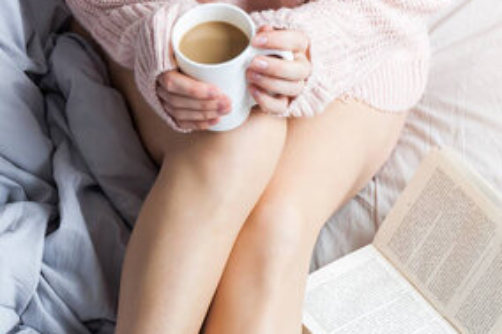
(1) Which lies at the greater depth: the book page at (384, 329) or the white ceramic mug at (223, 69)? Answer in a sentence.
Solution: Of the book page at (384, 329) and the white ceramic mug at (223, 69), the more remote from the camera is the book page.
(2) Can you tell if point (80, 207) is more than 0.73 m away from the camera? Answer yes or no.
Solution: Yes.
